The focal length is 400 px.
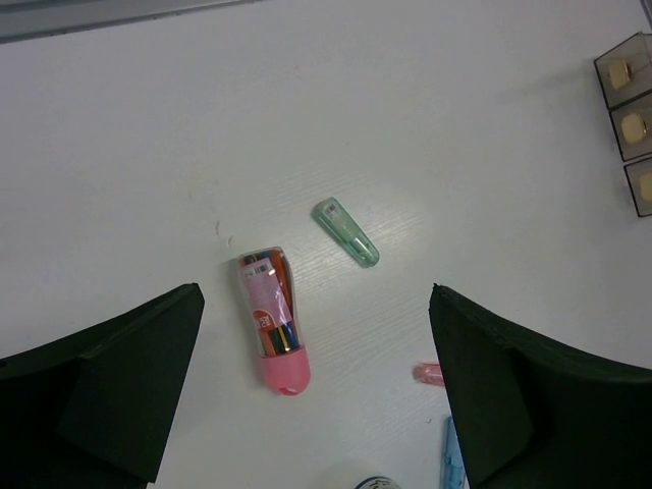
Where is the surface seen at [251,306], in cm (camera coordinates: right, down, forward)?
(-7.0, 5.4, 35.3)

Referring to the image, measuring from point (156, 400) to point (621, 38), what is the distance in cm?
79.3

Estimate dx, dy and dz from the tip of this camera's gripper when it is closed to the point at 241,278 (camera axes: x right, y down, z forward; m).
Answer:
(-0.071, 0.011, 0.202)

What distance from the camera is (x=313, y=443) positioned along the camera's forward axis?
38.2cm

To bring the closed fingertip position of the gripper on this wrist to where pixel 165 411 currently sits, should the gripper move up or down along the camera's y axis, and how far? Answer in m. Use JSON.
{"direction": "down", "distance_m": 0.031}

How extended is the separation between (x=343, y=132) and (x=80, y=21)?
0.901ft

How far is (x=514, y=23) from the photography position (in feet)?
1.784

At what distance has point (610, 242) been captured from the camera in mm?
542

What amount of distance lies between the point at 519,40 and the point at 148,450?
2.065 feet

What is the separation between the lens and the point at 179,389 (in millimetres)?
131

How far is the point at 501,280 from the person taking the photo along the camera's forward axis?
0.477 m

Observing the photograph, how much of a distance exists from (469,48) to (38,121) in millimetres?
488

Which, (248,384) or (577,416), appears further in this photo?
(248,384)

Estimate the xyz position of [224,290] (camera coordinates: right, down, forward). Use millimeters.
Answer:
(-99, 43, 376)

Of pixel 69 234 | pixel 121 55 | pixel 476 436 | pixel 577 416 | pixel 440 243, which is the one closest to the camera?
pixel 577 416

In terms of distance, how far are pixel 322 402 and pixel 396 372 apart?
3.36 inches

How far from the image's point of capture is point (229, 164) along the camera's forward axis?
39.4 centimetres

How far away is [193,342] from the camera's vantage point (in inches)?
5.68

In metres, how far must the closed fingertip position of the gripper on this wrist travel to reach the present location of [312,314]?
0.256

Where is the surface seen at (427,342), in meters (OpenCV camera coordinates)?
(0.106, 0.107, 0.435)

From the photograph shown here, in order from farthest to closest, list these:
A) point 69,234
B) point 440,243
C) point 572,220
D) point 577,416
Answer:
1. point 572,220
2. point 440,243
3. point 69,234
4. point 577,416

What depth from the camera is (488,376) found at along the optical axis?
0.312 feet

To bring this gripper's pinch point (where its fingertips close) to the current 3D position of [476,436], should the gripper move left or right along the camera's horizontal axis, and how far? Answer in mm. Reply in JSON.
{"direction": "right", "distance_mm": 45}

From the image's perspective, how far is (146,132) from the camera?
0.374 m

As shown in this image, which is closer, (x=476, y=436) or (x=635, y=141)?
(x=476, y=436)

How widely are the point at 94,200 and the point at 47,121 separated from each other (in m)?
0.080

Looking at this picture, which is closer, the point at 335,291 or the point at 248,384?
the point at 248,384
